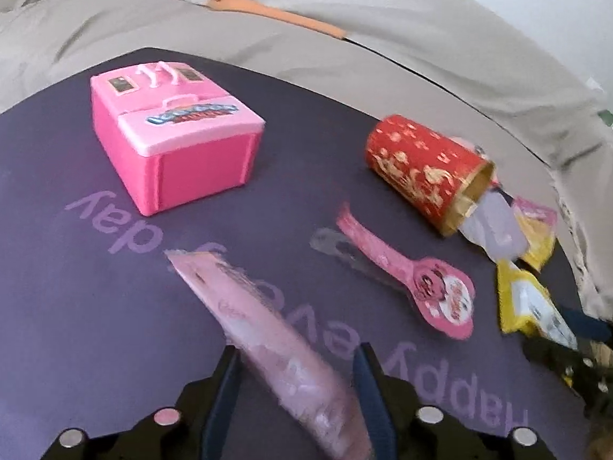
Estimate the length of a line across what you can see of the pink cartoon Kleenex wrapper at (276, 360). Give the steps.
True span ≈ 2.3 cm
Edge pixels: (261, 375), (302, 337)
Span in pixels = sqrt((302 - 261)^2 + (375 - 337)^2) = 56 px
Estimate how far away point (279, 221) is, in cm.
18.5
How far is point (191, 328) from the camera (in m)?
0.131
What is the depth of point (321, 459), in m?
0.114
